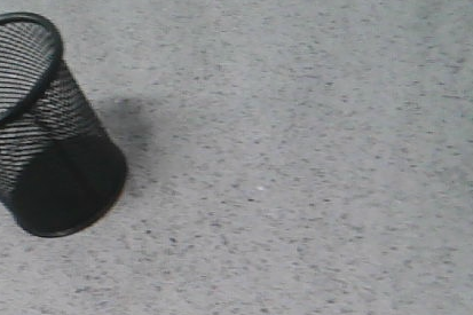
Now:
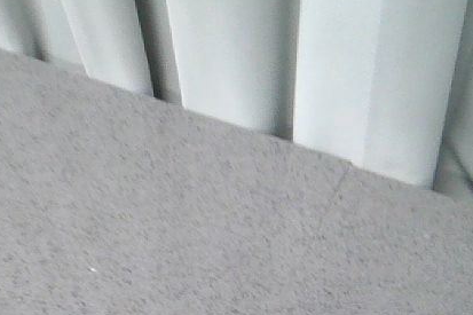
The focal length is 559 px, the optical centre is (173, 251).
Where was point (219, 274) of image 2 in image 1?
[140, 30]
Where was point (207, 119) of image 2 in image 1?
out of view
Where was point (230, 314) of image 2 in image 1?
[160, 53]
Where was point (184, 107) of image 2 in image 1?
out of view
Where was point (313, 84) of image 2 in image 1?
out of view
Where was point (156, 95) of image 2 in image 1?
out of view
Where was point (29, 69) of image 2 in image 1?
out of view
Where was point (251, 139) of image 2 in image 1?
out of view
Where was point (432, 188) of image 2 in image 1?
out of view
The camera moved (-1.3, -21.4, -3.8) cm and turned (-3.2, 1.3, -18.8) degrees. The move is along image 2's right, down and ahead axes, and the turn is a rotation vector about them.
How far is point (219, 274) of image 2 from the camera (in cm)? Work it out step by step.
In image 1: (140, 30)
Lens distortion: small
Without the rotation = (140, 30) rotated by (3.2, -1.3, 18.8) degrees = (207, -7)
Disparity in y = -7 - 274 = -281 px
Pixels from centre = -7 - 251 = -258 px
Depth = (focal length * move down - pixels from centre * move ahead) / disparity = (559 * (-21.4) - (-258) * (-3.8)) / (-281) = (-11962.6 - 980.4) / (-281) = -12943 / (-281) = 46.1 cm
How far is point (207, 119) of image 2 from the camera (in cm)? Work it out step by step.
In image 1: out of view, so can't triangulate
Estimated depth: about 55.7 cm
